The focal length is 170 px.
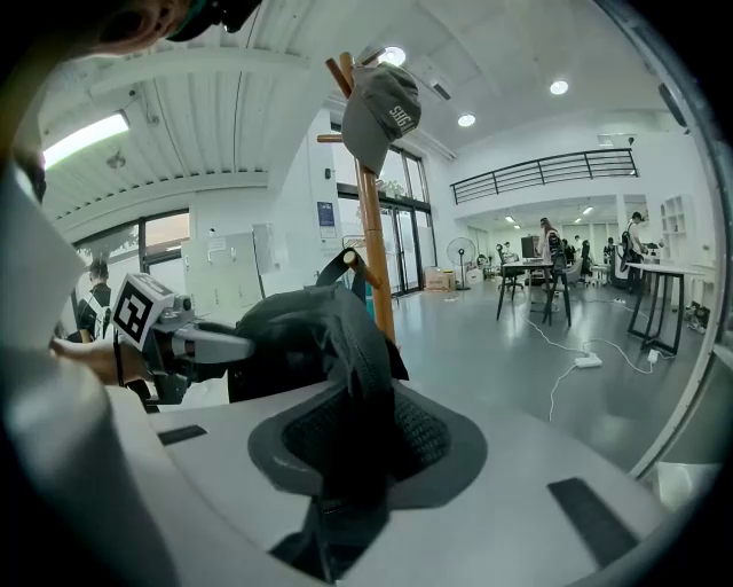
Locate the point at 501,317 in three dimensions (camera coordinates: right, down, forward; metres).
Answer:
(1.906, 0.317, 2.143)

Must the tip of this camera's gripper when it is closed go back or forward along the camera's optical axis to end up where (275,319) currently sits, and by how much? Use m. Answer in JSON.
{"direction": "forward", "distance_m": 0.055}

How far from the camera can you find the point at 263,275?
2.037 m

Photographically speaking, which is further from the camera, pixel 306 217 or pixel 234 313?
pixel 306 217

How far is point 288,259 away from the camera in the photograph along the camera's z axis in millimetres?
2243

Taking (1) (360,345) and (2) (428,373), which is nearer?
(1) (360,345)

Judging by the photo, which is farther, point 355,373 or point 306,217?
point 306,217

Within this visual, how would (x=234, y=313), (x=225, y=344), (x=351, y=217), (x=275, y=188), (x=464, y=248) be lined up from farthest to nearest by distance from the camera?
(x=464, y=248)
(x=351, y=217)
(x=275, y=188)
(x=234, y=313)
(x=225, y=344)

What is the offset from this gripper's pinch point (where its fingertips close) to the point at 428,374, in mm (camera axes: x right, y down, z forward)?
(502, 605, 1218)

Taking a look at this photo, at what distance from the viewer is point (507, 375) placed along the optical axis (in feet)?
3.446

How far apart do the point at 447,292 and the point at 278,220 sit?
4.006m

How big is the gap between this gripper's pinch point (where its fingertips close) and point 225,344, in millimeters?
171

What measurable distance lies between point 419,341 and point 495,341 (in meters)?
0.838

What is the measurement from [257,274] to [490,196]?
20.636ft

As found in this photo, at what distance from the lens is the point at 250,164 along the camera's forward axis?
1.854m

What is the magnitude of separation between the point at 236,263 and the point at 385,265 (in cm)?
228.2

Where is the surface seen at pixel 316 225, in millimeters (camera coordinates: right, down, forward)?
(-899, -1195, 2777)

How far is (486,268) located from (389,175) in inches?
156.13

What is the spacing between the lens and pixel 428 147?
436.2 cm

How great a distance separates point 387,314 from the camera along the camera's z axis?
298mm

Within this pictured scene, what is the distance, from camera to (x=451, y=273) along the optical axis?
4.444m

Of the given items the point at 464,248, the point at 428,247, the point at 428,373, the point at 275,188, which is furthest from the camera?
the point at 428,247

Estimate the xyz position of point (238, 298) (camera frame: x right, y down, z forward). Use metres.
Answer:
(-1.612, 0.044, 1.848)

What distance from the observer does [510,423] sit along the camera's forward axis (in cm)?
66.1

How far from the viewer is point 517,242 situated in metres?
4.465

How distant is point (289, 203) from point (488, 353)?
3344mm

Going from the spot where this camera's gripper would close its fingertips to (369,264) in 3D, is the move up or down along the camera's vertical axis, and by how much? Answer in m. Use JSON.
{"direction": "up", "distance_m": 0.105}
